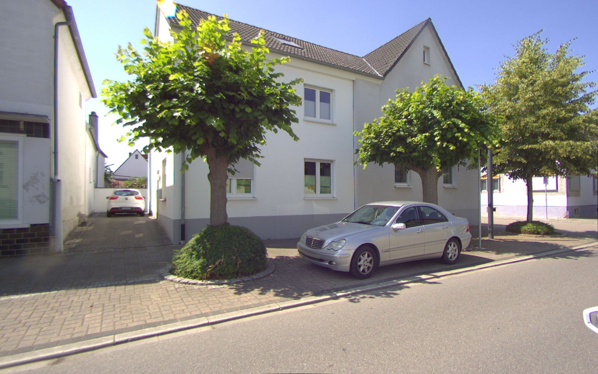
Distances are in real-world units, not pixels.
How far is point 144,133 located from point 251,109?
6.84 ft

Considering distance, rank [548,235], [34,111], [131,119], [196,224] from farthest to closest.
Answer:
1. [548,235]
2. [196,224]
3. [34,111]
4. [131,119]

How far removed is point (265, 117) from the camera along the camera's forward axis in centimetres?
581

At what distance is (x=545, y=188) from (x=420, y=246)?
2428 cm

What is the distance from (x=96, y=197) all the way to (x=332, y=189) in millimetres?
17131

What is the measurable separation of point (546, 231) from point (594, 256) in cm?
622

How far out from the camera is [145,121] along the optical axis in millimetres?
6179

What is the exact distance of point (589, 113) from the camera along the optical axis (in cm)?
1151

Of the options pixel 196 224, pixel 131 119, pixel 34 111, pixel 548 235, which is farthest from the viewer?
pixel 548 235

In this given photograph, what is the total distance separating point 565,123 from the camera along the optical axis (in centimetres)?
1190

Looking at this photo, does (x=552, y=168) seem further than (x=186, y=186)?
Yes

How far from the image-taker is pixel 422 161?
9.76 m

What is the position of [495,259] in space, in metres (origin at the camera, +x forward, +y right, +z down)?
(7.40, 4.69, 1.63)

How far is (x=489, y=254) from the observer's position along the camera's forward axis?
8116mm

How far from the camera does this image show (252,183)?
10.5 metres

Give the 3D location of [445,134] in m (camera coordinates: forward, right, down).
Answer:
(8.83, 4.16, -1.53)

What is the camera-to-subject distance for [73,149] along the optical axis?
11176 millimetres

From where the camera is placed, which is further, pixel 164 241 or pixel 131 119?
pixel 164 241

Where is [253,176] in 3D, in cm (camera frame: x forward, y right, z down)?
(1045, -161, -40)

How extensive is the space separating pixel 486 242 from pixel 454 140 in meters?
3.42

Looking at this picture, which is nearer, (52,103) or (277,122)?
(277,122)

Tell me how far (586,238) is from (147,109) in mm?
14460

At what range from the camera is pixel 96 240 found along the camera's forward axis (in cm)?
871
